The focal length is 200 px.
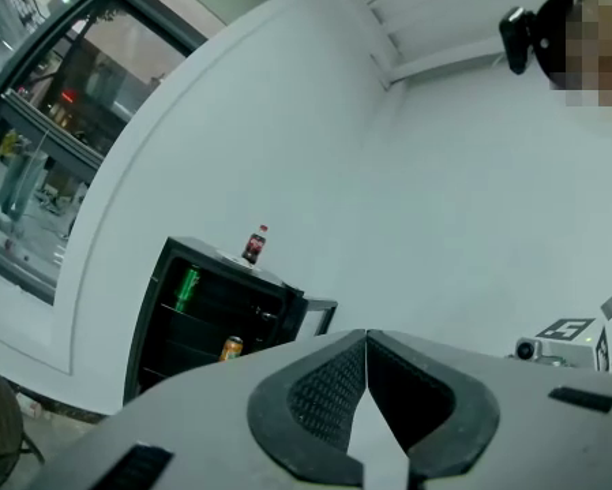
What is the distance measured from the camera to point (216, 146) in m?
0.80

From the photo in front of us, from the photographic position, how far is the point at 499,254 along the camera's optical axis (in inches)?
19.90

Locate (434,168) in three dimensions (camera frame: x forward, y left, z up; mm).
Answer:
(821, -604, 375)

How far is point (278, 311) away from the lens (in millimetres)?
602

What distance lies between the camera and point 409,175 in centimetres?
90.9

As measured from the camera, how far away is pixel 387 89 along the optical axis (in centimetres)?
132.4

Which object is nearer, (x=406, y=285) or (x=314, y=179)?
(x=406, y=285)

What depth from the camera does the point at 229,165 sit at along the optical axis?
84.7 centimetres

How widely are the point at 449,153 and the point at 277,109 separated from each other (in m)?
0.88

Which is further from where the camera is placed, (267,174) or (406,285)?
(267,174)

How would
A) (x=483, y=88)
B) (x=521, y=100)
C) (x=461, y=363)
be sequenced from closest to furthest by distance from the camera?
1. (x=461, y=363)
2. (x=521, y=100)
3. (x=483, y=88)

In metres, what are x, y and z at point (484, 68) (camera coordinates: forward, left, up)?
(0.769, -1.134, 1.231)

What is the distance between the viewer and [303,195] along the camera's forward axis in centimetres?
106.3

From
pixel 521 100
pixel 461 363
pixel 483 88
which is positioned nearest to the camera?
pixel 461 363

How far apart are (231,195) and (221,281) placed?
368 millimetres

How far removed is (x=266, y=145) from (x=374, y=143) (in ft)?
2.28

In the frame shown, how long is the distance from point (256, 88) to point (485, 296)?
4.175 ft

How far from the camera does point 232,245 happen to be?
35.70 inches

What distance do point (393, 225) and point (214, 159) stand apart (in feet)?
2.70

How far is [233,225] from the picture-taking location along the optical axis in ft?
2.95

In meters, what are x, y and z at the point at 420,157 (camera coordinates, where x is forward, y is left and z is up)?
(0.901, -0.579, 0.462)

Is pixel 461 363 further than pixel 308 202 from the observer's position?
No

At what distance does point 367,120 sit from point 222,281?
1310 mm
